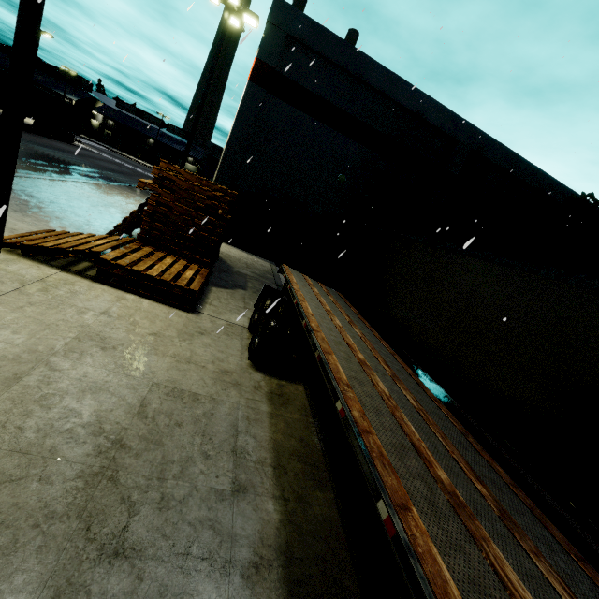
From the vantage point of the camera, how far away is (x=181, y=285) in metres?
6.33

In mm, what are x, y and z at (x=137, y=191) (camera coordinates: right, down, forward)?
(-10793, -7185, 19906)

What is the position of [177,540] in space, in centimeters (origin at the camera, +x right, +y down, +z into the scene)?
(-103, 203, 252)

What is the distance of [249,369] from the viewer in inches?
216

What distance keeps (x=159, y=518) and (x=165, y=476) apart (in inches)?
15.9

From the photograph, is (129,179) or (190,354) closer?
(190,354)

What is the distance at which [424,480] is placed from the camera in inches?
91.8

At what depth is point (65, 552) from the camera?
2160 mm

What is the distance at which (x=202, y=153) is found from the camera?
73562mm

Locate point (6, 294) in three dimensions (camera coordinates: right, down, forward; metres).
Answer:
(-4.44, -0.08, 4.54)

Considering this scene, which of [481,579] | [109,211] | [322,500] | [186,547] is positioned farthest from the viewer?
[109,211]

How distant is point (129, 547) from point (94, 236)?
6941mm

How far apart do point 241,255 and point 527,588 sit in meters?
14.1

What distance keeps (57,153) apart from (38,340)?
26.1m

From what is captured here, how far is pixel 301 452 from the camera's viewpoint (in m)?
4.08

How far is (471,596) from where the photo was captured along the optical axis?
5.17 feet

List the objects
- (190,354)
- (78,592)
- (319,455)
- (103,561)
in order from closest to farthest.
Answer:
(78,592) < (103,561) < (319,455) < (190,354)

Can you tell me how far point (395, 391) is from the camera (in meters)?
3.82

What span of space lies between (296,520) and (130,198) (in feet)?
58.6

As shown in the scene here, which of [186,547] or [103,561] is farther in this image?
[186,547]

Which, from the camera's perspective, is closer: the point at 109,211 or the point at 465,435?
the point at 465,435

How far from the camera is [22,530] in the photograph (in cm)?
218

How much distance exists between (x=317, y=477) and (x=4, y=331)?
4.42 meters
